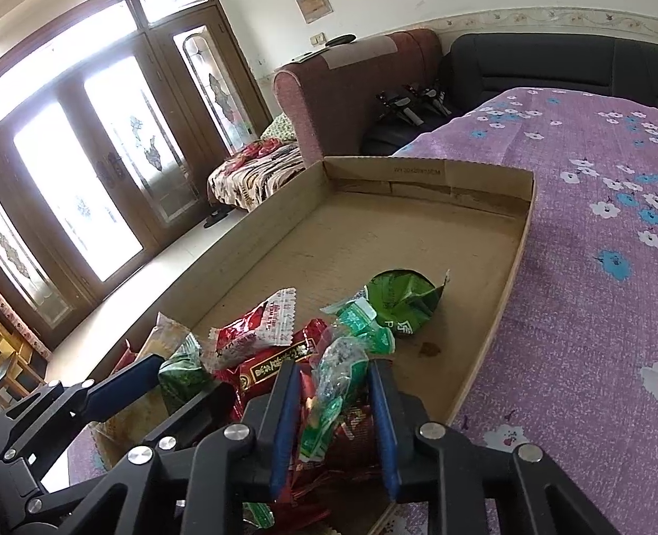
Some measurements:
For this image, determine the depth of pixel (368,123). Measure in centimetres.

approx. 130.8 centimetres

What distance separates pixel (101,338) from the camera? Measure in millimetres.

approx. 1972 millimetres

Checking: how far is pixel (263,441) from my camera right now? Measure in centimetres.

approx. 7.4 centimetres

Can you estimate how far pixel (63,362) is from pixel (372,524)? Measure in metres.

approx. 2.999 metres

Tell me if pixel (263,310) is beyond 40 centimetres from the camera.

no

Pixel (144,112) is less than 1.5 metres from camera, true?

no

